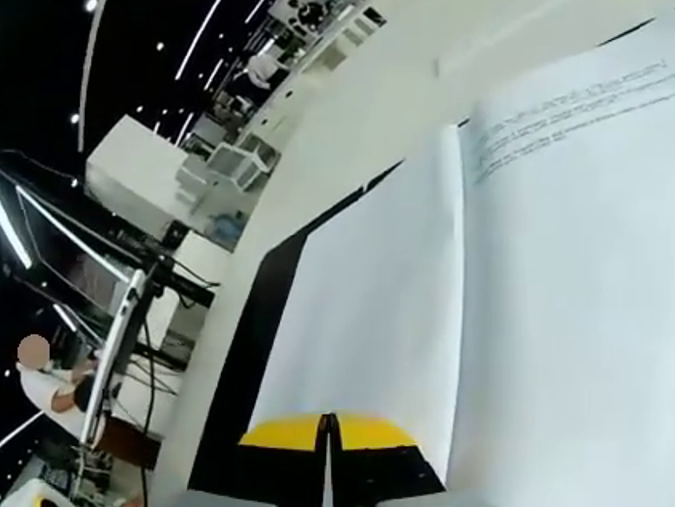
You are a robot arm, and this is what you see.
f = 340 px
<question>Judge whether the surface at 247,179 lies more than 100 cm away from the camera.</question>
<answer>Yes.</answer>
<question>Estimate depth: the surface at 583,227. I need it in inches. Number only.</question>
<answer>4.2</answer>
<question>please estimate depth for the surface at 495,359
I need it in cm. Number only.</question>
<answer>11.5</answer>
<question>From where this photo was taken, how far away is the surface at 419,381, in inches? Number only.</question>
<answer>5.5</answer>
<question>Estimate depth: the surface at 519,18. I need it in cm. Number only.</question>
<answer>24.7</answer>
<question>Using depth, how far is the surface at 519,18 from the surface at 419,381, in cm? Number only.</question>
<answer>35.2</answer>
